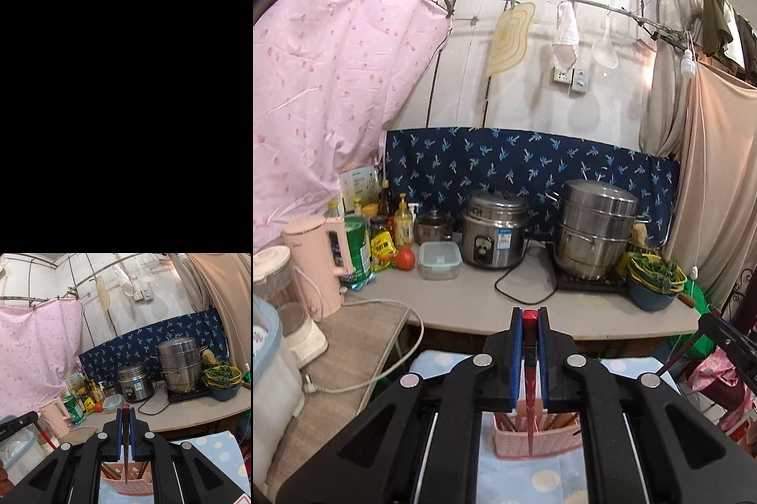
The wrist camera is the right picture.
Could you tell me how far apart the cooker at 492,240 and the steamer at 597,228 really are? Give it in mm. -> 356 mm.
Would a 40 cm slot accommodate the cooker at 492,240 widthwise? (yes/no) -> Yes.
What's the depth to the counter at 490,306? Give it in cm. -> 69.4 cm.
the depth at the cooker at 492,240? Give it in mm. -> 822 mm.
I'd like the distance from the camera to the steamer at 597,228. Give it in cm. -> 74.3 cm.
